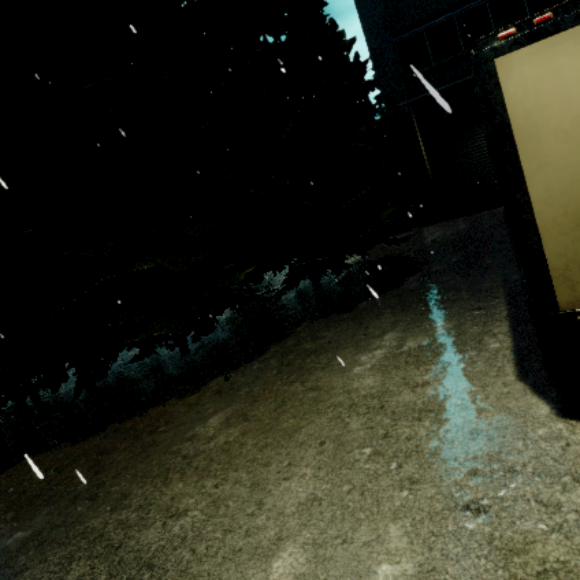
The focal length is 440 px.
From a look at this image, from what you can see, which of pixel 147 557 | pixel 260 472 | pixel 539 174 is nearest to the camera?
pixel 539 174

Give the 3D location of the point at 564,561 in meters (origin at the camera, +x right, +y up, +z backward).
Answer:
(1.83, -1.79, -3.12)

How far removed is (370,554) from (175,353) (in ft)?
28.6

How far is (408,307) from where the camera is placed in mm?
9139

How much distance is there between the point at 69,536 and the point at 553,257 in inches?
232

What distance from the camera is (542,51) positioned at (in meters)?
3.35

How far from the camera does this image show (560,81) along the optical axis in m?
3.37

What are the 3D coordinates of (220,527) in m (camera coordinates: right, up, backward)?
(-0.69, -2.32, -4.56)

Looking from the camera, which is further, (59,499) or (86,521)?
(59,499)

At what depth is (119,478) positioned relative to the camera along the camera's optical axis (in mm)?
6190

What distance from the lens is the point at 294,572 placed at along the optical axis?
3753mm

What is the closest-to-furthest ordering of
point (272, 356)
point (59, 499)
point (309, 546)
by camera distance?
1. point (309, 546)
2. point (59, 499)
3. point (272, 356)

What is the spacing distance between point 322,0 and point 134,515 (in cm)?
2206

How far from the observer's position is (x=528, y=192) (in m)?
3.71

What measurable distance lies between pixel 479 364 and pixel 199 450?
3.96 meters

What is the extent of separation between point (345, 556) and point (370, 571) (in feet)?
0.86

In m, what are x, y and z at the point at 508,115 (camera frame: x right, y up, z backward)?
(1.83, 1.48, -3.58)

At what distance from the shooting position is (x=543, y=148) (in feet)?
11.7

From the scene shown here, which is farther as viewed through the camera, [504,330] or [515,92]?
[504,330]

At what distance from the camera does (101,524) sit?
17.3 feet

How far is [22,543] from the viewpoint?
17.8 ft

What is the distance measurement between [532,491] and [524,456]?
0.45 metres
